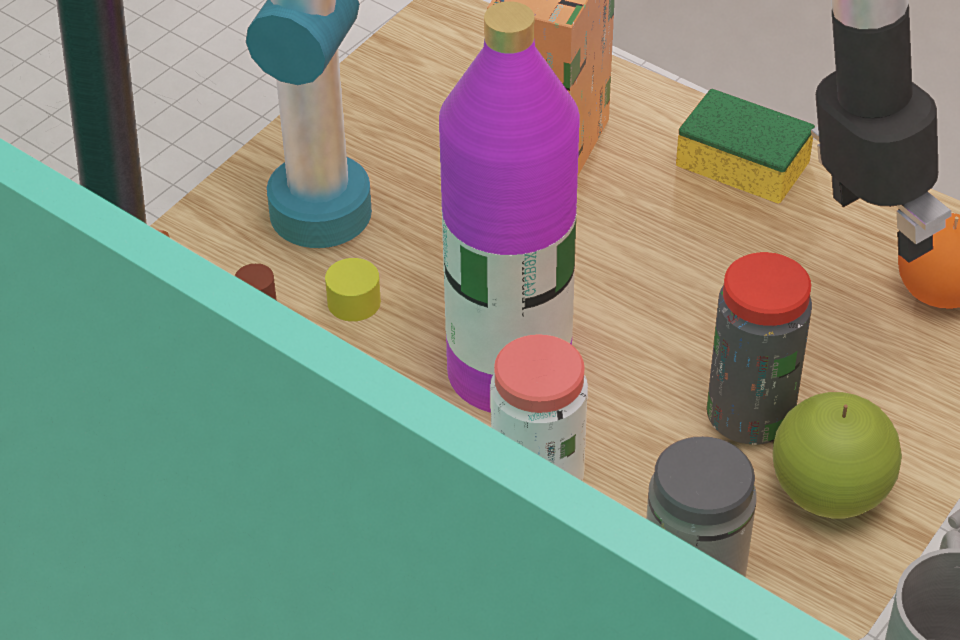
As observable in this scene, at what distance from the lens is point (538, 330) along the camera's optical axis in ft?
4.399

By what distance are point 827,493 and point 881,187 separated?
0.648 ft

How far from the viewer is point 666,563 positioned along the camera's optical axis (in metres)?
0.740

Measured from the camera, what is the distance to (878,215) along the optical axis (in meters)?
1.531

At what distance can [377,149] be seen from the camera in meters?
1.589

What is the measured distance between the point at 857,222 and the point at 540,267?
33.8cm

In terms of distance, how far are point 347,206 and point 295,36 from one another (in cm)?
16.7

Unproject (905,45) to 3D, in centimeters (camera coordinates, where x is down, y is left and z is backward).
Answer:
(-16.7, -25.9, -122.7)

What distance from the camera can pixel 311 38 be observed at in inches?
53.77

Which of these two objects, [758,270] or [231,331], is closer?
[231,331]

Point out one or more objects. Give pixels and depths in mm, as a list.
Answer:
- jar (542, 399): 1259 mm

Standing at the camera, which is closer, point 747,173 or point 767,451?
point 767,451

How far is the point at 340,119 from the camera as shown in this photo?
1.456m

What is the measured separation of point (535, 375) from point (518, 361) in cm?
1.6

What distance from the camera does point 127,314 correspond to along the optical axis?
0.885 meters

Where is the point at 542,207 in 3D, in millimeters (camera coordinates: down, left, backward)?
(-70, -39, -1261)

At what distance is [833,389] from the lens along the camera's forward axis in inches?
55.48
